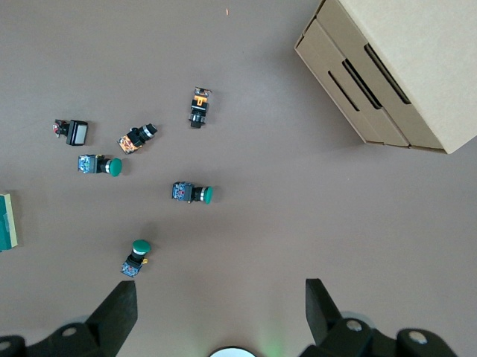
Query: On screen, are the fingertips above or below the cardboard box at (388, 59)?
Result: Below
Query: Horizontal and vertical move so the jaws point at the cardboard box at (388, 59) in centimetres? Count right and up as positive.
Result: 18.1, 17.6
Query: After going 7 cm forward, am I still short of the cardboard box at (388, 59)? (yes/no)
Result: Yes
